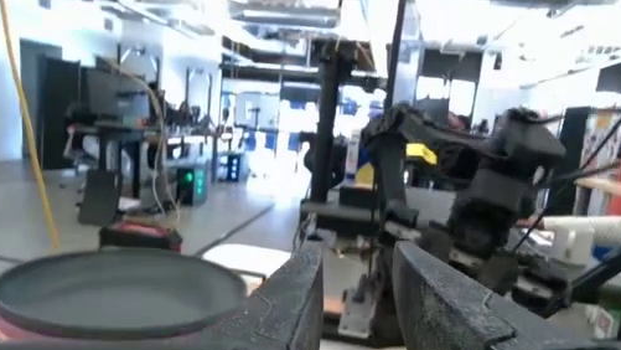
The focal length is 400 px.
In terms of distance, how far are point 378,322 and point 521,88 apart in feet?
17.314

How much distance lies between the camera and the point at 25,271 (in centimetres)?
33.3

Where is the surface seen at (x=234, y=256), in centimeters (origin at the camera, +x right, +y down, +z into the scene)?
(-28.8, 31.2, 153.0)

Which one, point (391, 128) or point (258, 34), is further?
point (258, 34)

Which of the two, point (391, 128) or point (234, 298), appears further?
point (391, 128)

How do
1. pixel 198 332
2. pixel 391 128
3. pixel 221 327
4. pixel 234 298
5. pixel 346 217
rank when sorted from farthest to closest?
1. pixel 346 217
2. pixel 391 128
3. pixel 234 298
4. pixel 198 332
5. pixel 221 327

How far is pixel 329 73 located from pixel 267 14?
13.563ft

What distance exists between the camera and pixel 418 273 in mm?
83

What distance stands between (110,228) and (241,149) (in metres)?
2.811

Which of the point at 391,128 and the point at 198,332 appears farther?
the point at 391,128

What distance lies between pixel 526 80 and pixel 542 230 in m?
4.511

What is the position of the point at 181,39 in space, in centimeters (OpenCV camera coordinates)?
(-157.4, -165.6, 504.8)

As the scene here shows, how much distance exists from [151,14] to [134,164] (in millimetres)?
2023

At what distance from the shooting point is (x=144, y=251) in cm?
41.8

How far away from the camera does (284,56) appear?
16.975 feet

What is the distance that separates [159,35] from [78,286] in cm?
526.6

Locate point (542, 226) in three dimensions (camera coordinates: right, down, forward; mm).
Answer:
(745, 165, 1251)

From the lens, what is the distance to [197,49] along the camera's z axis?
5.086m

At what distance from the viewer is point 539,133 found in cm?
40.9

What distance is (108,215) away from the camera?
343.2cm

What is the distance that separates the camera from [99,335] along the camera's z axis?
0.259 metres

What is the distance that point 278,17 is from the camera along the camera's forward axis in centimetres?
476.6

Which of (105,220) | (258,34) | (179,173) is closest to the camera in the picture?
(105,220)
